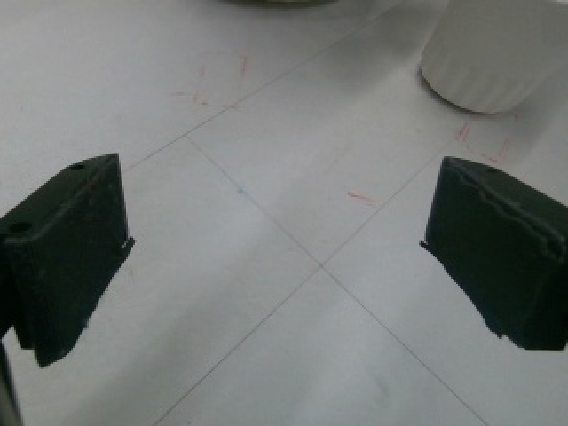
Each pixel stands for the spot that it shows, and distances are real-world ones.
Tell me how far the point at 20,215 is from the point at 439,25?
22.1 cm

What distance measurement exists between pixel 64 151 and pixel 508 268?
178 millimetres

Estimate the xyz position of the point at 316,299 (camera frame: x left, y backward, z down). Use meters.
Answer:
(-0.013, -0.158, 0.035)

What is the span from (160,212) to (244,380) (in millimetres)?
78

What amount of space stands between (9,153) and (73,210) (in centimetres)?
12.7

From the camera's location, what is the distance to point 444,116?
22.6 cm

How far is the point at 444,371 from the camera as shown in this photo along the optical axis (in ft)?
0.500

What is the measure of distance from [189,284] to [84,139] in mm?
90

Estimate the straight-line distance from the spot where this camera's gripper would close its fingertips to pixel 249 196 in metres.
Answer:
0.071

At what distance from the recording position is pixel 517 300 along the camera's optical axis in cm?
7.5

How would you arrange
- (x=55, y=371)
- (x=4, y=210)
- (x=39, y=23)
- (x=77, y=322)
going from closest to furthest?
1. (x=77, y=322)
2. (x=55, y=371)
3. (x=4, y=210)
4. (x=39, y=23)

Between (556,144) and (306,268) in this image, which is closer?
(306,268)

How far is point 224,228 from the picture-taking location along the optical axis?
0.167 meters

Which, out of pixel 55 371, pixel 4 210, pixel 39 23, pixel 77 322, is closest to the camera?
pixel 77 322

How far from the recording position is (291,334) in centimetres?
14.9

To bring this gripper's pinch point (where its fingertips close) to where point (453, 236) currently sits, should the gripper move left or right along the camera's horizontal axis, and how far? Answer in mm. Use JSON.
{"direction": "right", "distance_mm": 43}

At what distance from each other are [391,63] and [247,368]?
19.7 centimetres

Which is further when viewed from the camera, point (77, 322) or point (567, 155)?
point (567, 155)

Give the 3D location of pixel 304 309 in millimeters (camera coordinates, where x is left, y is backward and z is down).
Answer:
(-8, -155, 39)

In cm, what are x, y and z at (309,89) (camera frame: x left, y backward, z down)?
(-1.4, -21.9, -7.0)

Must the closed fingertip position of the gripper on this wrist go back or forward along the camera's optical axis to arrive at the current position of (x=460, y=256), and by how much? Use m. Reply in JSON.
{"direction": "back", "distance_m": 0.018}

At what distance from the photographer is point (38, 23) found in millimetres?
212

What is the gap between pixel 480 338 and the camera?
162mm

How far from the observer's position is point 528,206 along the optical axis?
2.95 inches

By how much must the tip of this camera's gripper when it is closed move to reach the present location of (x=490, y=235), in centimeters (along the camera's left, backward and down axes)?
(-4.6, 2.7, 0.9)

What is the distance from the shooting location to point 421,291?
168mm

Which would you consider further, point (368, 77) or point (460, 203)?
point (368, 77)
